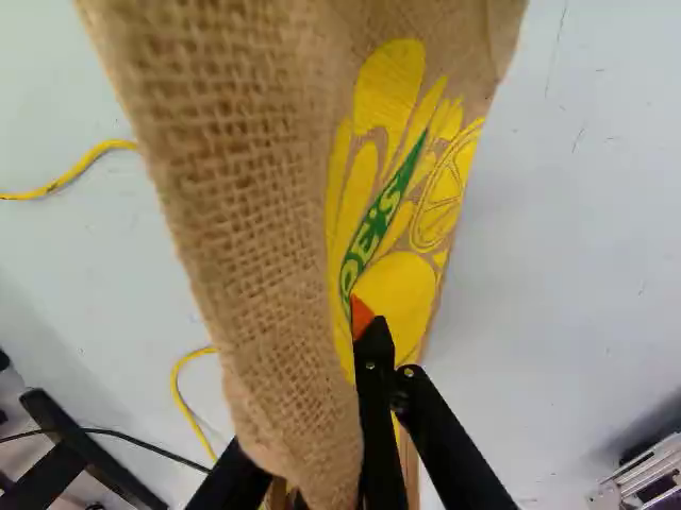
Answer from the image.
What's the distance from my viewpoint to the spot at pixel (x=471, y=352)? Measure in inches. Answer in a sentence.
The spot at pixel (x=471, y=352) is at a depth of 15.3in.
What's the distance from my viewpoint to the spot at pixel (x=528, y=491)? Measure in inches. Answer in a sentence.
The spot at pixel (x=528, y=491) is at a depth of 20.2in.
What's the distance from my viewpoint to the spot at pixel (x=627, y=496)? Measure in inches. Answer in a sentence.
The spot at pixel (x=627, y=496) is at a depth of 14.5in.
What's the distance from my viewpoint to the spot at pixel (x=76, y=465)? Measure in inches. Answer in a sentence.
The spot at pixel (x=76, y=465) is at a depth of 25.8in.
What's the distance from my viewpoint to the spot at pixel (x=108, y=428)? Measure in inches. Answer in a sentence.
The spot at pixel (x=108, y=428) is at a depth of 26.4in.
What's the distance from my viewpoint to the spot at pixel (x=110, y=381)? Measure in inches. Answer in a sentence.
The spot at pixel (x=110, y=381) is at a depth of 22.6in.
